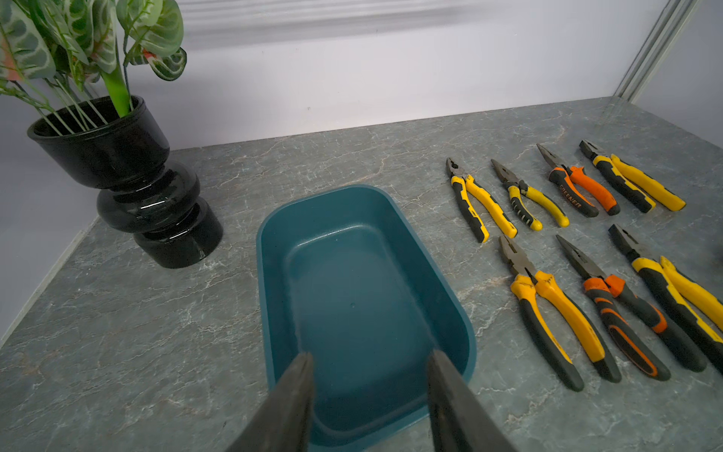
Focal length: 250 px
- Which direction and how far sideways to align the fingertips with the black vase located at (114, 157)? Use mm.
= left 244
- In order to align with the yellow-handled pliers located at (463, 181), should the arm translate left or right?
= right
- What's the distance from my viewpoint to the black vase? Use mm. Digits only.
= 247
- How far should the end effector advance along its axis to be level with the dark teal storage box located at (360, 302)? Use mm. Digits only.
= 162
- how much left or right till im lined up with the dark teal storage box
Use mm.
= left 5
- Advance the TCP 190 mm along its approach direction: would it remain short of the yellow-handled pliers located at (463, 181)? Yes or no?
= Yes
